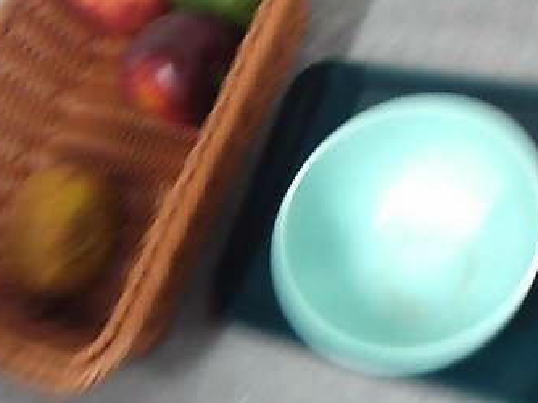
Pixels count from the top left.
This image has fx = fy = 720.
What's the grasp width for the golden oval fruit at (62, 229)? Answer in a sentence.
The real width of the golden oval fruit at (62, 229) is roughly 5.7 centimetres.

